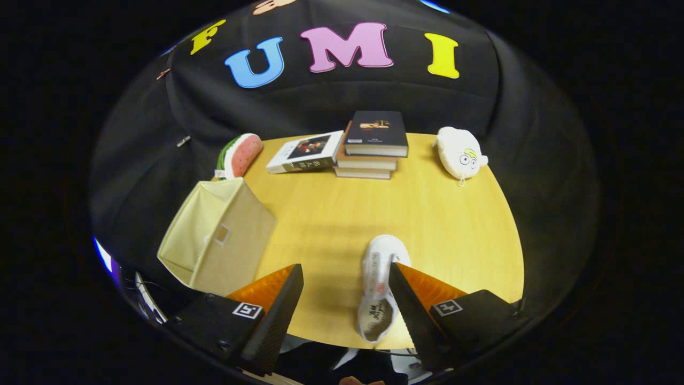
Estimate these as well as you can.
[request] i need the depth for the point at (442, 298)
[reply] The point at (442, 298) sits about 0.078 m away.
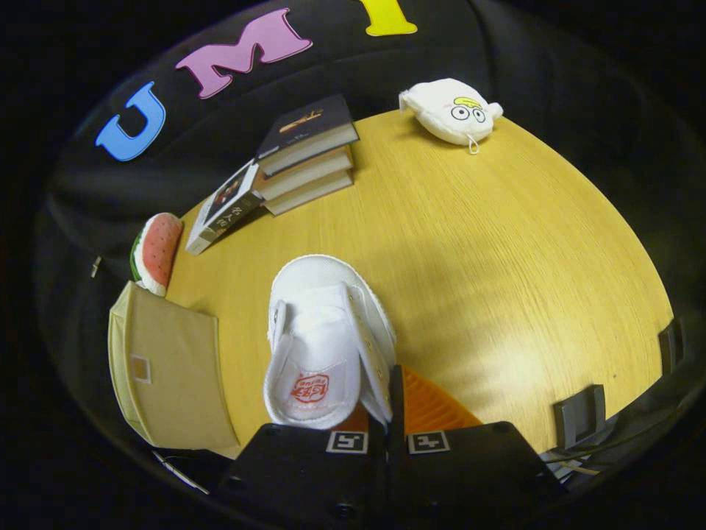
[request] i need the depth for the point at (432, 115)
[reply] The point at (432, 115) sits about 0.302 m away.
